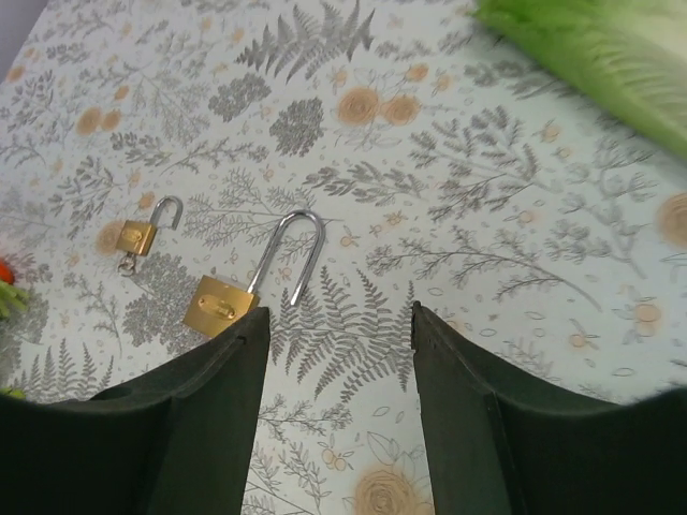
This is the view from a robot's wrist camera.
The axial distance from the jaws to the brass padlock at <218, 305> is 11 cm.
Measured left/right from the fingertips, the brass padlock at <218, 305> sits 10 cm to the left.
